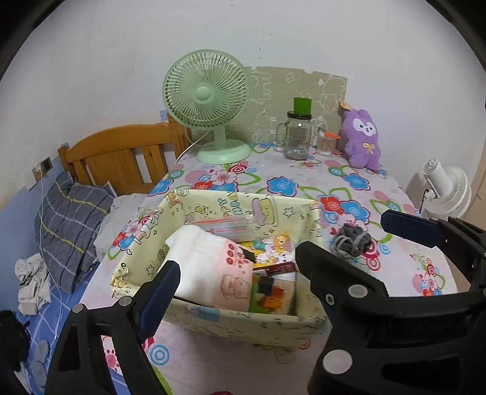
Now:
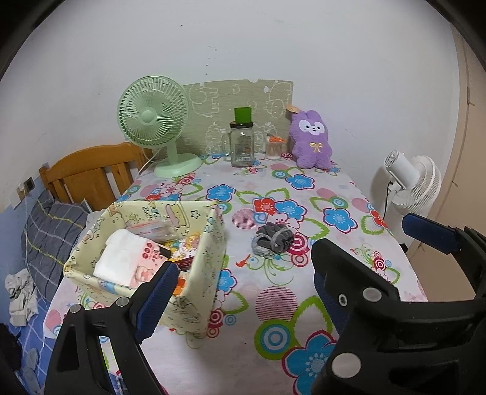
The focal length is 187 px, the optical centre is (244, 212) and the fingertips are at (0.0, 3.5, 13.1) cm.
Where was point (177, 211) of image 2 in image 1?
[266, 208]
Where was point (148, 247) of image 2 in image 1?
[231, 249]
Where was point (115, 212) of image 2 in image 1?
[176, 202]
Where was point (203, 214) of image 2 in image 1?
[297, 213]
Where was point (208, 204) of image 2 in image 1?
[307, 203]
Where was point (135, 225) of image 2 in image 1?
[202, 219]
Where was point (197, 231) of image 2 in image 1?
[285, 230]
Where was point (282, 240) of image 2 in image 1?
[364, 244]
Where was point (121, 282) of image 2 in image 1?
[202, 297]
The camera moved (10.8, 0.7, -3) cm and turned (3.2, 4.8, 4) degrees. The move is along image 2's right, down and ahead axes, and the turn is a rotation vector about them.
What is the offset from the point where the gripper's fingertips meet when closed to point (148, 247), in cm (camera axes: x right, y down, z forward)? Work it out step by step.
Match in image 1: (231, 249)
Lens distortion: too large to triangulate
Depth by eye ≈ 24.2 cm
Right of the camera ≈ -13.9 cm
Down from the camera ≈ 5.0 cm
From the fingertips = (right, down, depth) - fingertips = (-13.9, 5.0, 24.2) - (0.0, 3.5, 13.1) = (-13.9, 1.5, 11.1) cm
Would closing now pinch that exact spot? no
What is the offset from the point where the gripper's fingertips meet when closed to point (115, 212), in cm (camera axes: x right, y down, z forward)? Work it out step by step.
Match in image 1: (176, 202)
Lens distortion: too large to triangulate
Depth by eye ≈ 26.7 cm
Right of the camera ≈ -22.3 cm
Down from the camera ≈ 0.1 cm
From the fingertips = (right, down, depth) - fingertips = (-22.3, 0.1, 26.7) - (0.0, 3.5, 13.1) = (-22.3, -3.4, 13.6) cm
Would closing now pinch that exact spot? no
